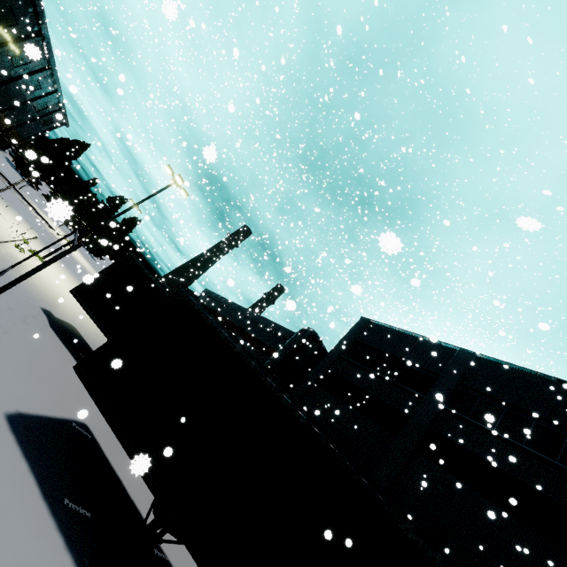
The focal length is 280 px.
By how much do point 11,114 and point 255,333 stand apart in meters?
68.8

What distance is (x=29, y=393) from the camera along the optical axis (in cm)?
670

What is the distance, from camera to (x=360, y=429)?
16938mm

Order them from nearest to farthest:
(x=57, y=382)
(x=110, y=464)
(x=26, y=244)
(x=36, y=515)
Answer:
(x=36, y=515)
(x=110, y=464)
(x=57, y=382)
(x=26, y=244)

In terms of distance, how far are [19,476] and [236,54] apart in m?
8.31

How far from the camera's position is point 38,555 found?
408 cm

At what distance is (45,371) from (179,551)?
6018mm

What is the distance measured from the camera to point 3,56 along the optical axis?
133 feet

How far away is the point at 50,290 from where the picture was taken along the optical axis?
1426 cm

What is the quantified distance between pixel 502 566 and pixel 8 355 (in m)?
17.4

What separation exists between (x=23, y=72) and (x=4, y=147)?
32.3 metres

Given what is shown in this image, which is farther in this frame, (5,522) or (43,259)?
(43,259)

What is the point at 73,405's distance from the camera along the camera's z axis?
8008 millimetres

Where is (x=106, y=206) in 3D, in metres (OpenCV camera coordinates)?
(-39.53, -17.14, 63.41)

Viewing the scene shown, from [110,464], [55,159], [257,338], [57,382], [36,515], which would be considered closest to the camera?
[36,515]

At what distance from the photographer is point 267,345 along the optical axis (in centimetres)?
2814

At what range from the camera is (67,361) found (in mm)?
9945

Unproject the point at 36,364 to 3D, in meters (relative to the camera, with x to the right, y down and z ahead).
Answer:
(-6.93, 2.28, 7.96)

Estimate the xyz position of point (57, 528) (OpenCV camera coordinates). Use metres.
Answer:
(-3.71, 4.02, 4.65)

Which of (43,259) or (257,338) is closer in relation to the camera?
(43,259)

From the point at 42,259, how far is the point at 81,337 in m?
7.05

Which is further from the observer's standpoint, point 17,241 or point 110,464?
point 17,241

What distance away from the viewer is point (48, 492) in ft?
16.6
